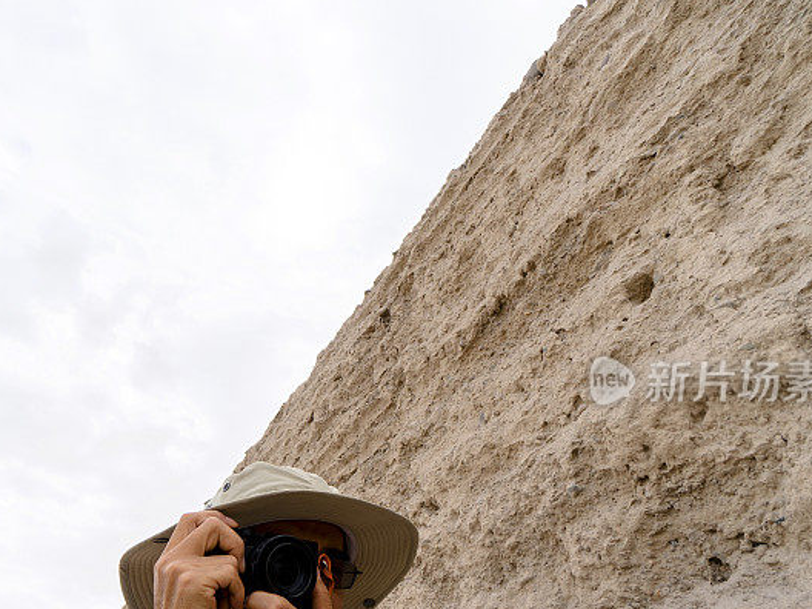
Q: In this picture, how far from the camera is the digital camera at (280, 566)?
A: 77.5 cm.
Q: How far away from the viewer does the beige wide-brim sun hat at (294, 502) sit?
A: Approximately 90.0 cm.
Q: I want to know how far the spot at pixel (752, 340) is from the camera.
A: About 105.3 cm.
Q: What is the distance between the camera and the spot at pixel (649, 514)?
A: About 114.0 cm.
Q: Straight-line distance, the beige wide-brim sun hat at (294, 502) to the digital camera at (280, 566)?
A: Roughly 13.3 cm in a straight line.
